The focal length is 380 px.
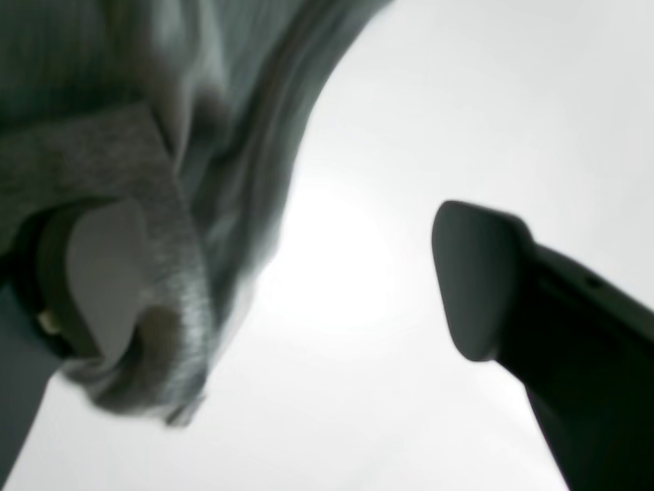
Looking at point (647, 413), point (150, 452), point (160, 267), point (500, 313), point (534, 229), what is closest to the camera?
point (647, 413)

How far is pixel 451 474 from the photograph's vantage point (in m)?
0.320

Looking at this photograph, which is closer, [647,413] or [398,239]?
[647,413]

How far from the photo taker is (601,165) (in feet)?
0.943

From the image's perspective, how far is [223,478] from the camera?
8.65 inches

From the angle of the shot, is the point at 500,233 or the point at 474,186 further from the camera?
the point at 474,186

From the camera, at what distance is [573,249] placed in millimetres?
302

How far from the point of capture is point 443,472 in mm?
314

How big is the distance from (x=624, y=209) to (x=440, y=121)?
0.644ft

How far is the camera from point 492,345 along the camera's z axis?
0.079 metres

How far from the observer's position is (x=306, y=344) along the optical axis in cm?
21.9

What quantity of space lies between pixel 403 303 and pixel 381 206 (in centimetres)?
6.6

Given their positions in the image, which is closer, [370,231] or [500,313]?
[500,313]

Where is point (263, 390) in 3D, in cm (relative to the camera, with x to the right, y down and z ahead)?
(-3.7, 8.3, 21.5)

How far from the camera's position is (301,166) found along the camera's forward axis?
0.611 feet

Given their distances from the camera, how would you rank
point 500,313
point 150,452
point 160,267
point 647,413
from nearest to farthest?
point 647,413 < point 500,313 < point 160,267 < point 150,452

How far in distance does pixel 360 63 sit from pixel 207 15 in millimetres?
76

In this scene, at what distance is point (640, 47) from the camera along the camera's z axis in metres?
0.271

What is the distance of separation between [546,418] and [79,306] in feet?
0.273

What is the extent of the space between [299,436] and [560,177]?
240 mm

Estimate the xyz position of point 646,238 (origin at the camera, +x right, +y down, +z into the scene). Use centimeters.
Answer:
(26.0, -0.6, 34.2)

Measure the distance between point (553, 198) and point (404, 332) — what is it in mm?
137

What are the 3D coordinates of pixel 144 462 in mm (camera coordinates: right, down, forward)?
(-98, 116, 193)
